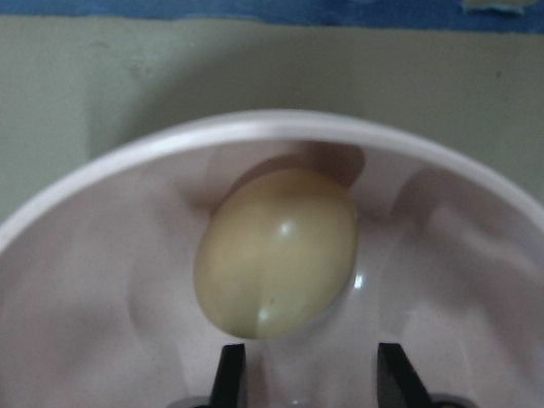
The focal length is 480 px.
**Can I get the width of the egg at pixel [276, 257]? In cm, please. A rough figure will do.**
5cm.

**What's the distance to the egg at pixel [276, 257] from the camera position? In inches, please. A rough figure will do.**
5in.

